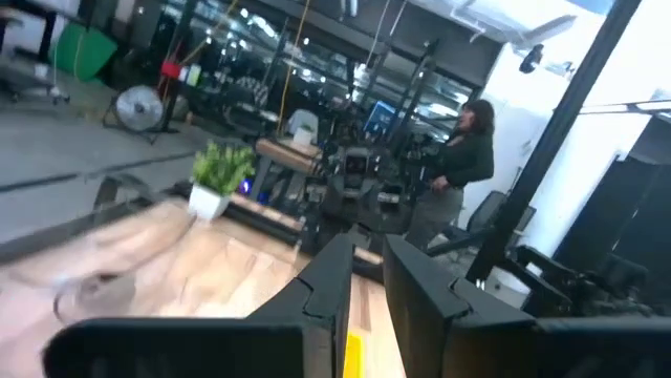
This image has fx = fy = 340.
Is the point at (302, 287) more than 0.03m from where the picture was taken? (Y/N)
Answer: Y
Any idea how far the point at (144, 260) is from the point at (302, 287)? A rough figure will do. Reply in plain English.
Answer: The distance is about 0.5m.
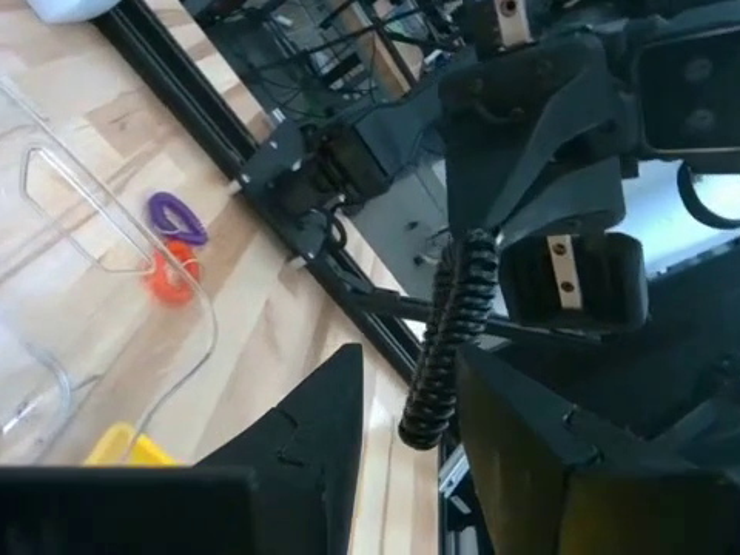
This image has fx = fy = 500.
Is the point at (181, 322) more than 0.6m from where the picture was taken? (Y/N)
Answer: N
Any idea how far the point at (614, 289) is from the point at (181, 322)? A rough figure will do. Reply in plain English.
Answer: The distance is about 0.3m.
